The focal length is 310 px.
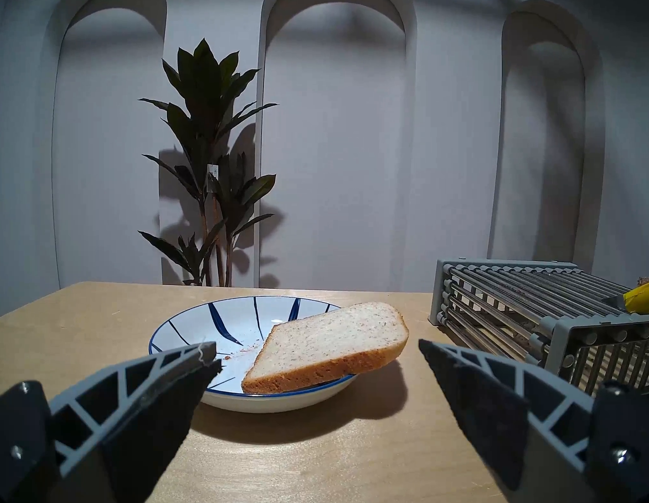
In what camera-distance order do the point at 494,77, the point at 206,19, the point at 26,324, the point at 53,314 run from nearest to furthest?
the point at 26,324 < the point at 53,314 < the point at 206,19 < the point at 494,77

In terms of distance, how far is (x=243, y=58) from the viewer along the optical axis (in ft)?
4.78

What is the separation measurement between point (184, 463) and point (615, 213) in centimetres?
250.0

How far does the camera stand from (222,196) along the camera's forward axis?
1.45 metres

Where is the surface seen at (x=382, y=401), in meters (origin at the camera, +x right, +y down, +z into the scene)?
(0.047, 0.123, 0.247)

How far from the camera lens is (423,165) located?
1.59 metres

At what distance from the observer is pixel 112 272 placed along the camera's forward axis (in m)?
1.76

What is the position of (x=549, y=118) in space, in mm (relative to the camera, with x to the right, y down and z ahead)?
(1425, -849, 1778)

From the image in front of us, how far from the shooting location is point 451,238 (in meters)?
1.67

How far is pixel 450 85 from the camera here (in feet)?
5.04

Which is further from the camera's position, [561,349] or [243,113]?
[243,113]

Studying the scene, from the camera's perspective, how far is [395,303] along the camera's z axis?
0.49 m

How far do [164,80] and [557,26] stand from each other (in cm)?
246.3

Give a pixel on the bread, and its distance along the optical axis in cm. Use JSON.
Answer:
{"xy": [332, 345], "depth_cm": 25.0}

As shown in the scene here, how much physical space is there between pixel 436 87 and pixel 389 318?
163.1 cm

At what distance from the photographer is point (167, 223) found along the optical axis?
157.1 cm

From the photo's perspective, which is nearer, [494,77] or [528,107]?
[494,77]

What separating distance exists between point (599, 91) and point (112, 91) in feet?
9.61
